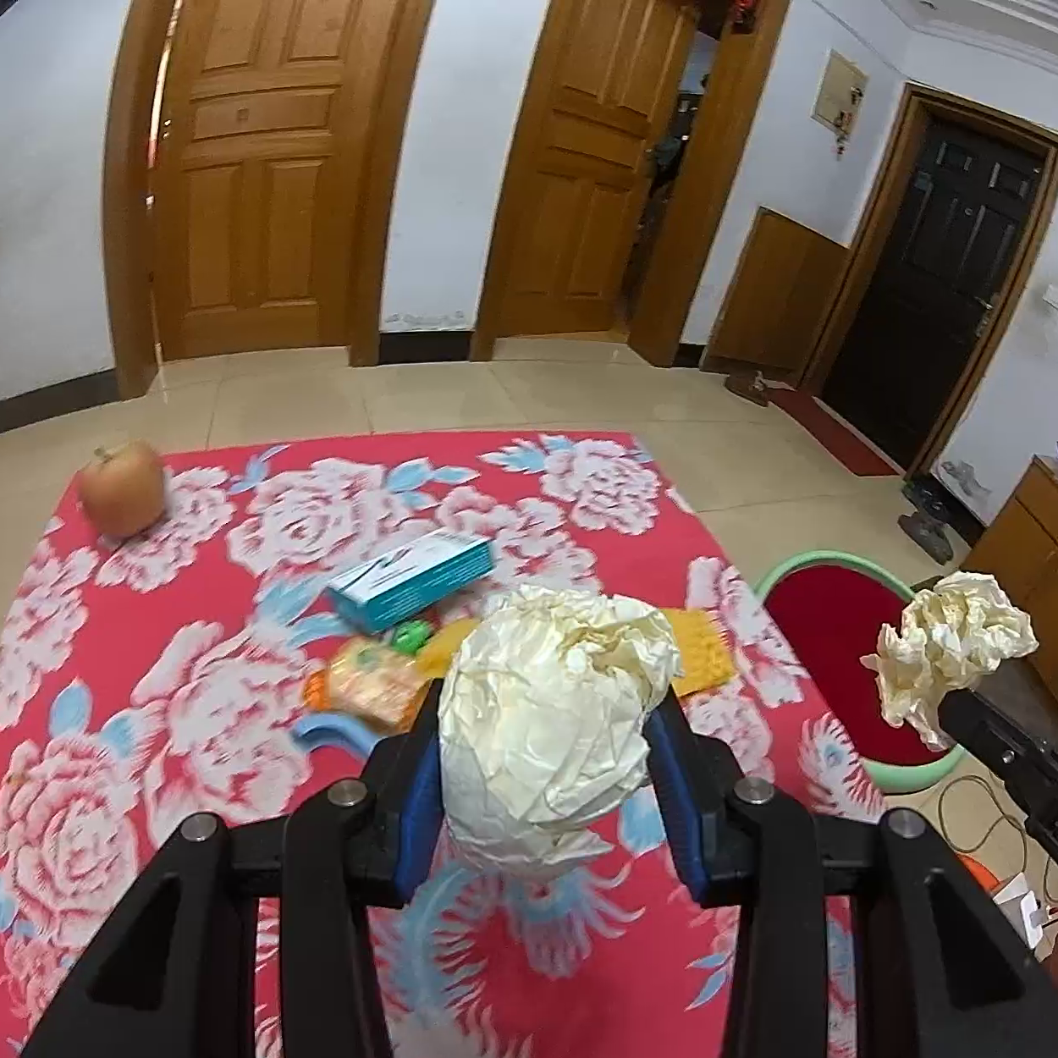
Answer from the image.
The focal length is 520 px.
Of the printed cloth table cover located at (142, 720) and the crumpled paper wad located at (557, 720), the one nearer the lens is the crumpled paper wad.
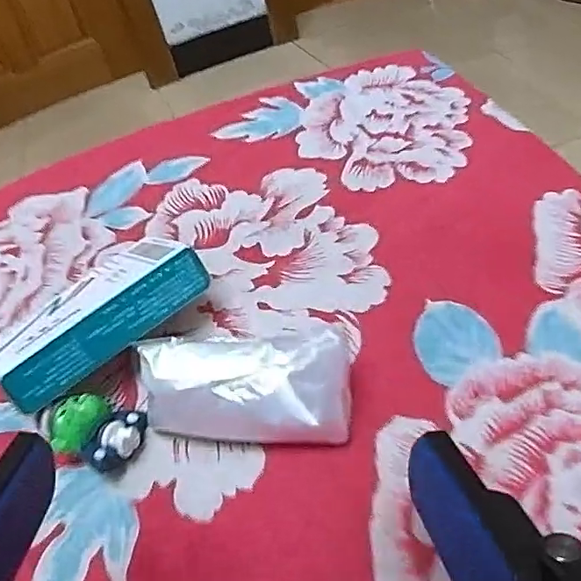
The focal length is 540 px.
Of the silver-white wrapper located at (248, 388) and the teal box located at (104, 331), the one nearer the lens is the silver-white wrapper.
